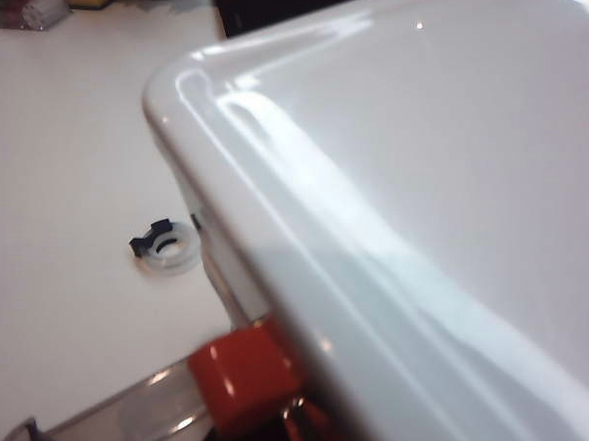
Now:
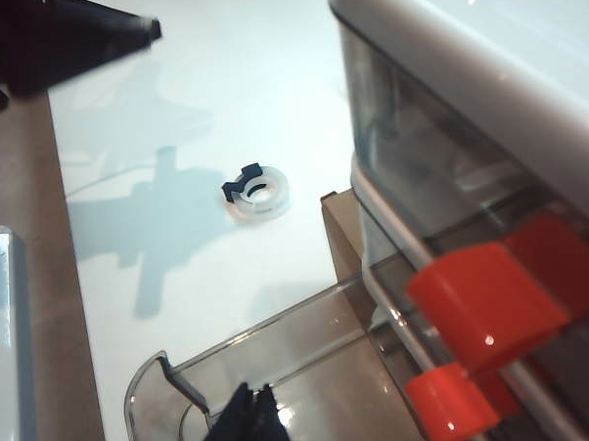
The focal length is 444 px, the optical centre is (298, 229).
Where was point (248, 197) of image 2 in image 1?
[156, 252]
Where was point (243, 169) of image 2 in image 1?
[152, 225]
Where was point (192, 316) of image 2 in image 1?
[91, 376]
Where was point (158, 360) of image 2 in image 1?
[26, 428]
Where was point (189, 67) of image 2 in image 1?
[105, 123]
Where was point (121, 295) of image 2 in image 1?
[17, 357]
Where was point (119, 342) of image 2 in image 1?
[12, 407]
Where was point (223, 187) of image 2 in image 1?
[131, 242]
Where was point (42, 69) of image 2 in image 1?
moved
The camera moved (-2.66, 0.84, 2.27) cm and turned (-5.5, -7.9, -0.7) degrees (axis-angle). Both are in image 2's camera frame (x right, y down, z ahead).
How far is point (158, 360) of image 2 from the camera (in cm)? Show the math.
In image 1: (26, 428)
Lens distortion: small
With the camera's turn undone = (26, 428) rotated by (5.5, 7.9, 0.7) degrees = (110, 365)
Parallax in x = 110 − 158 = -48 px
Pixels from centre = 110 − 298 = -188 px
Depth = (focal length × move right − pixels from centre × move ahead) / parallax = (444 × (-2.66) − (-188) × 2.27) / (-48) = (-1181.04 − (-426.76)) / (-48) = -754.28 / (-48) = 15.7 cm
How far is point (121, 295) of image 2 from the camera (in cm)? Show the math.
In image 1: (17, 357)
Lens distortion: small
With the camera's turn undone = (17, 357) rotated by (5.5, 7.9, 0.7) degrees = (100, 302)
Parallax in x = 100 − 121 = -21 px
Pixels from centre = 100 − 298 = -198 px
Depth = (focal length × move right − pixels from centre × move ahead) / parallax = (444 × (-2.66) − (-198) × 2.27) / (-21) = (-1181.04 − (-449.46)) / (-21) = -731.58 / (-21) = 34.8 cm
